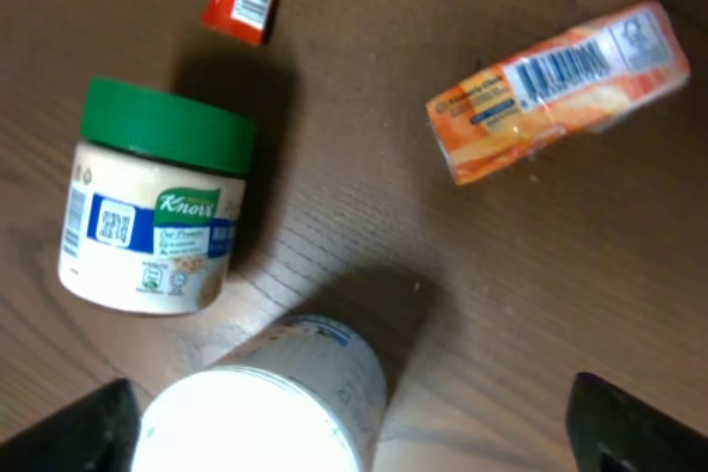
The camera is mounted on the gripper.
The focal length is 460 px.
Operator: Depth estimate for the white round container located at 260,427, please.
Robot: 14.1 cm.
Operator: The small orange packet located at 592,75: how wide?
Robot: 2.9 cm.
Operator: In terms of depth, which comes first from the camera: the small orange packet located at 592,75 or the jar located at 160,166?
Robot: The small orange packet.
